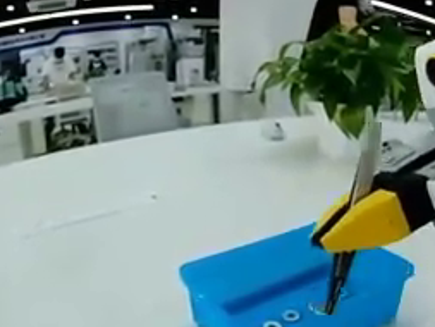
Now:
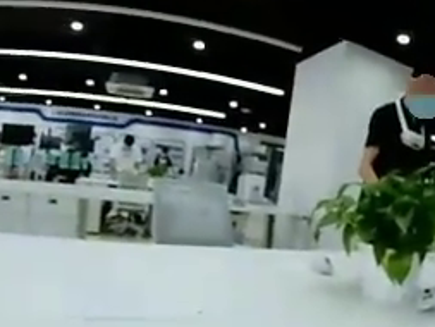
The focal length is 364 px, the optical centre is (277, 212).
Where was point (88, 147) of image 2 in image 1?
[20, 72]
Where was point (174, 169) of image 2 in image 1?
[110, 70]
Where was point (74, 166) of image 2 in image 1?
[10, 94]
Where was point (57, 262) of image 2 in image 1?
[5, 188]
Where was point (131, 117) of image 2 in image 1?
[58, 31]
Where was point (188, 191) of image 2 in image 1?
[127, 89]
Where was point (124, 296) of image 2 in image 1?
[76, 200]
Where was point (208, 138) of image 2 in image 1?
[140, 33]
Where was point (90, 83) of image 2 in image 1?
[10, 9]
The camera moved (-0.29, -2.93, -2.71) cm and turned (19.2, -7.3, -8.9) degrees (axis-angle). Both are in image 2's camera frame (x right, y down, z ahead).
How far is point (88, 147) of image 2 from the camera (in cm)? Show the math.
Match in image 1: (20, 72)
Lens distortion: too large to triangulate
Depth by eye ~ 464.9 cm
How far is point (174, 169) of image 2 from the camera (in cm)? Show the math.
Match in image 1: (110, 70)
Lens distortion: too large to triangulate
Depth by eye ~ 506.4 cm
